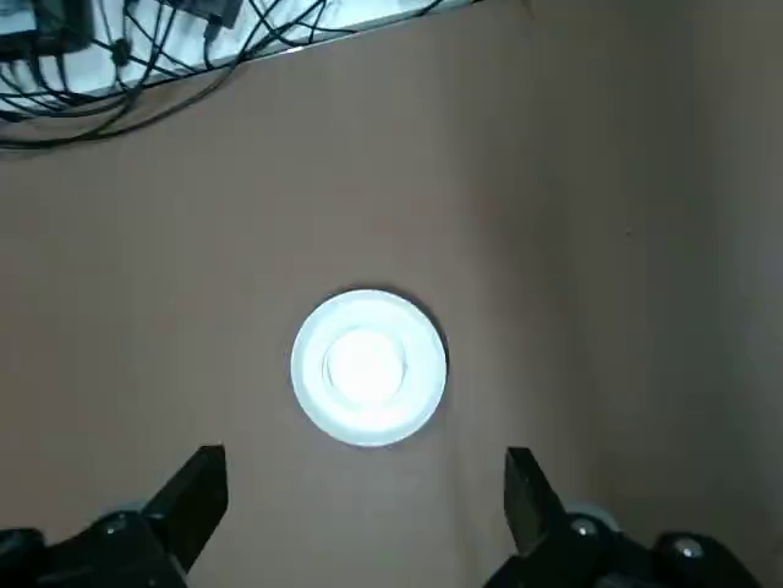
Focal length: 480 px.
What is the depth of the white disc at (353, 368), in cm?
58.2
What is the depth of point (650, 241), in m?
0.543
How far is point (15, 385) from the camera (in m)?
0.632
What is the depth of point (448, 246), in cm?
56.7
